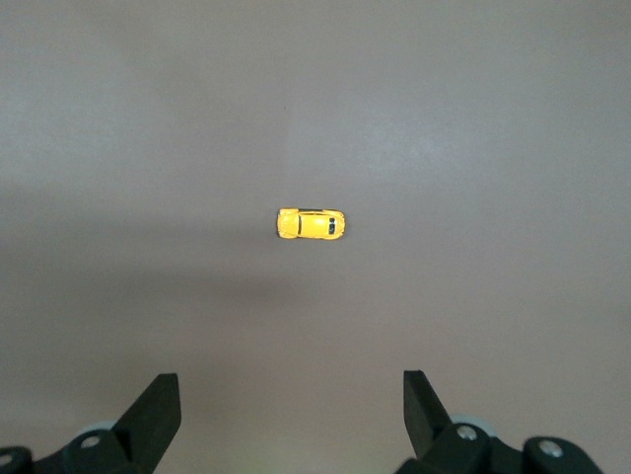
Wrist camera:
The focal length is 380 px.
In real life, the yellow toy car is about 103 millimetres long.
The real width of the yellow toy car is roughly 44 millimetres.
